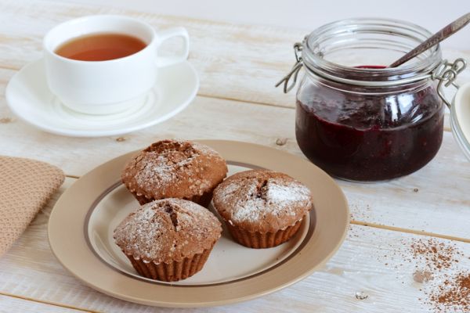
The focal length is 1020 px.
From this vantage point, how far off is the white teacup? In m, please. About 0.823 m
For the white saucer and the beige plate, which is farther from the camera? The white saucer
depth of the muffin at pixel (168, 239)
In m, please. About 0.657 m
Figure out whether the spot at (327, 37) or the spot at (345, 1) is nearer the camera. The spot at (327, 37)
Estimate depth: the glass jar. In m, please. About 0.736 m
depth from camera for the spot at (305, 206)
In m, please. About 0.692 m
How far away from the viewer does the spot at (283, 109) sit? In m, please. About 0.884 m
